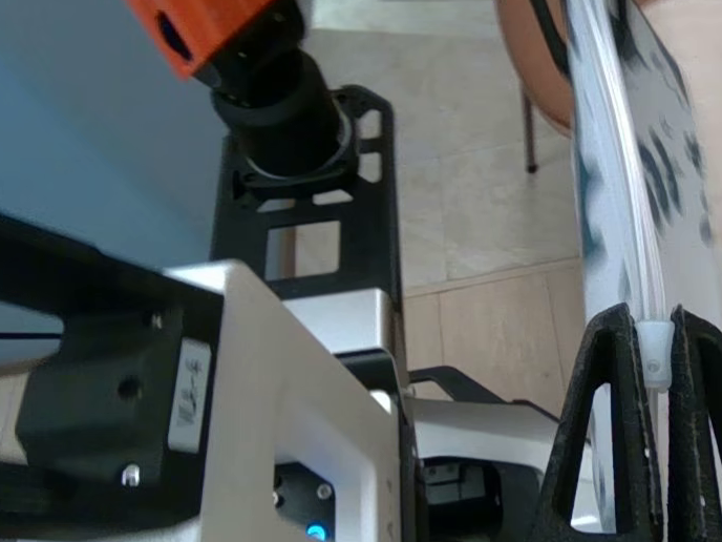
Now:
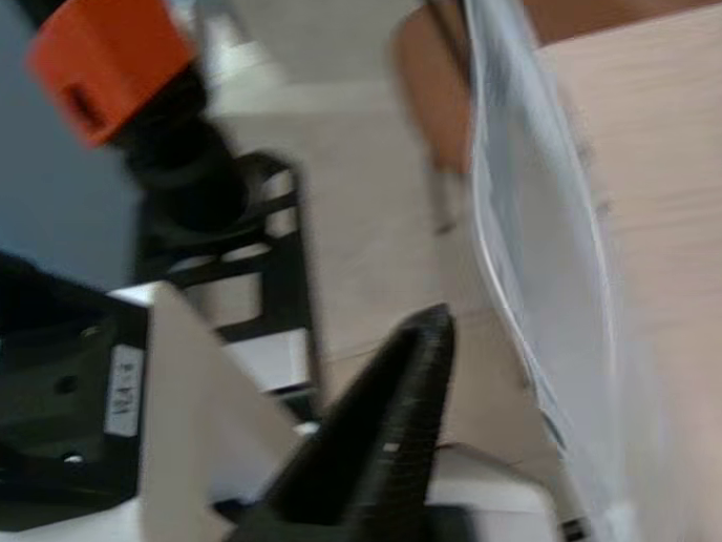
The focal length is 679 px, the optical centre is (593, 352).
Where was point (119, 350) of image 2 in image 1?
[186, 346]
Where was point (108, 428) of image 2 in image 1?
[171, 442]
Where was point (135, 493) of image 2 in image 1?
[196, 514]
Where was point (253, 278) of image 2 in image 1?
[338, 226]
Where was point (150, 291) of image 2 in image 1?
[223, 275]
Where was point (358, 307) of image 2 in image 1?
[440, 242]
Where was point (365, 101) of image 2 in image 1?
[462, 23]
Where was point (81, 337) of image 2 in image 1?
[147, 327]
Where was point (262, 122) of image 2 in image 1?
[358, 41]
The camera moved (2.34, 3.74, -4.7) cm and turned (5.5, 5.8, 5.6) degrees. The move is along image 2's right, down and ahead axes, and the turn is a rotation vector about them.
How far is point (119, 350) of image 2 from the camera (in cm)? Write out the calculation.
Match in image 1: (186, 346)
Lens distortion: small
Without the rotation = (186, 346) rotated by (-5.5, -5.8, -5.6) degrees = (88, 460)
Shift in y = 460 - 350 = 110 px
Pixels from centre = 460 - 352 = 108 px
Depth = (focal length * move down - pixels from centre * move ahead) / shift = (679 * 3.74 - 108 * (-4.7)) / 110 = (2539.46 - (-507.6)) / 110 = 3047.06 / 110 = 27.7 cm
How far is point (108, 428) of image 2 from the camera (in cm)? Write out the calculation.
Match in image 1: (171, 442)
Lens distortion: small
Without the rotation = (171, 442) rotated by (-5.5, -5.8, -5.6) degrees = (74, 567)
Shift in y = 567 - 428 = 139 px
Pixels from centre = 567 - 352 = 215 px
Depth = (focal length * move down - pixels from centre * move ahead) / shift = (679 * 3.74 - 215 * (-4.7)) / 139 = (2539.46 - (-1010.5)) / 139 = 3549.96 / 139 = 25.5 cm
